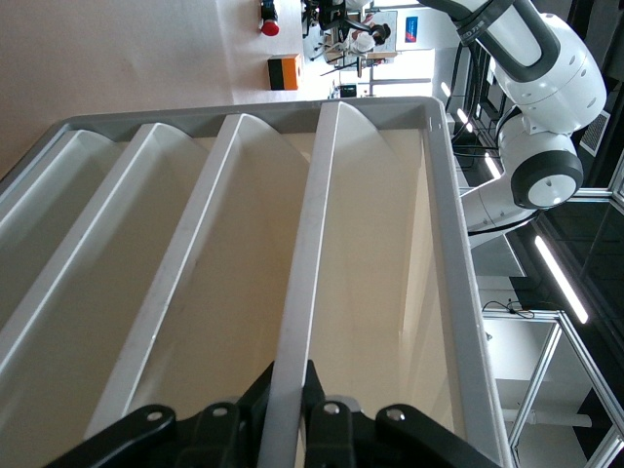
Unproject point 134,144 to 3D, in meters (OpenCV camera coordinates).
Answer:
(-0.124, -0.064, 0.257)

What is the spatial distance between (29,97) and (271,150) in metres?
0.18

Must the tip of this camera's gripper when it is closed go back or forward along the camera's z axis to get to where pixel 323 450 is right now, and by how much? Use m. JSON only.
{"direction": "back", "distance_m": 0.074}

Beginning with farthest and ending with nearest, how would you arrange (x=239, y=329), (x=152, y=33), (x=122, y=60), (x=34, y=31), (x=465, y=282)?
(x=152, y=33) → (x=122, y=60) → (x=34, y=31) → (x=239, y=329) → (x=465, y=282)

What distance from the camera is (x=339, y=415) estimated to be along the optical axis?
0.11 metres

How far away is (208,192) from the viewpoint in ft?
0.71

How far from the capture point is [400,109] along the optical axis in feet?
0.83

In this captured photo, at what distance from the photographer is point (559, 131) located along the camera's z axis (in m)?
0.56

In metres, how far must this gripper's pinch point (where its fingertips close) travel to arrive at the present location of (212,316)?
0.06

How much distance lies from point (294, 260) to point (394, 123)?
0.460 ft

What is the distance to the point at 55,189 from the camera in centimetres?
25.7

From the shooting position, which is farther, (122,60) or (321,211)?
(122,60)

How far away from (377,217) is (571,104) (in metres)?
0.44

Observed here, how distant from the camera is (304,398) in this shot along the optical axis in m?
0.13

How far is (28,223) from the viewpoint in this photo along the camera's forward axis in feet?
0.78

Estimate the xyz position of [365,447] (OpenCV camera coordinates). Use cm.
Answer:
(1.3, 5.6, 10.1)

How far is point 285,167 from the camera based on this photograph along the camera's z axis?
272 millimetres

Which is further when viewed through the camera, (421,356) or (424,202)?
(424,202)

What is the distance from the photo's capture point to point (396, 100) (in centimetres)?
25.2

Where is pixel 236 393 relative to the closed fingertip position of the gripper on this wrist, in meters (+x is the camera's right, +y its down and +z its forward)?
(-0.032, 0.022, 0.040)

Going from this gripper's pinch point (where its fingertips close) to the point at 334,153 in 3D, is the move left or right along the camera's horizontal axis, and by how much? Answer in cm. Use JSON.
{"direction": "right", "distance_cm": 2.4}

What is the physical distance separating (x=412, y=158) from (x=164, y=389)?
0.20 metres

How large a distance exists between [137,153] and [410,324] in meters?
0.25

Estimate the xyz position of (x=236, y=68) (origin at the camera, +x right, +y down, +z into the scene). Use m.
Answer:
(-0.142, -0.305, 0.677)

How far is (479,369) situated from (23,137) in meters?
0.32

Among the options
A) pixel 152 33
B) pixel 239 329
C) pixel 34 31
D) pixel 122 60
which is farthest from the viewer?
pixel 152 33

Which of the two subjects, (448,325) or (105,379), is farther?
(105,379)
